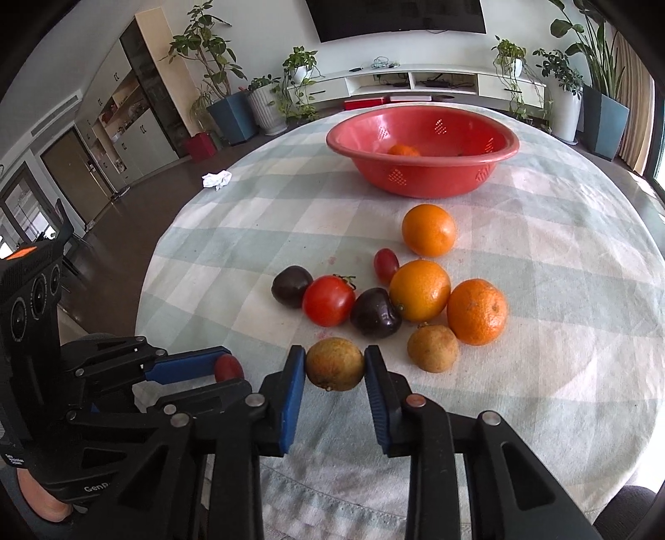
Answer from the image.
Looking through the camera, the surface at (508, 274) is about 6.0 inches away.
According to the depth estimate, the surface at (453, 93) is 56.0 inches from the camera.
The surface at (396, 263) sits 6.6 inches from the camera.
